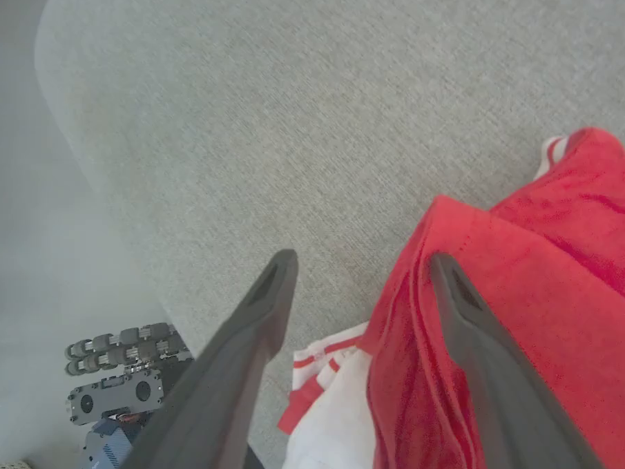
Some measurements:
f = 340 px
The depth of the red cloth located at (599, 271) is 0.100 m.
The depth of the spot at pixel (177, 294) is 0.227 m.
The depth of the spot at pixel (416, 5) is 0.165 m.
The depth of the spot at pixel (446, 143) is 0.149 m.
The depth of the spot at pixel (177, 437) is 0.059 m.
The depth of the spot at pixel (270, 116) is 0.195 m.
